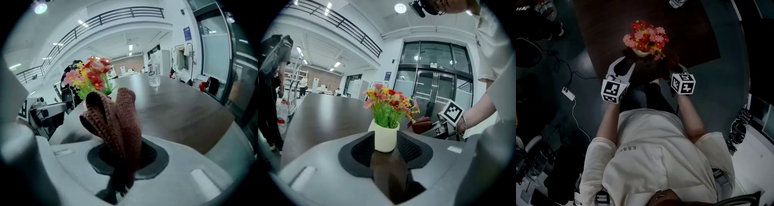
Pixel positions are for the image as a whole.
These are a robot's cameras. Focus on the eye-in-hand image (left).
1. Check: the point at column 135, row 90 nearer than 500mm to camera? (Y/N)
Y
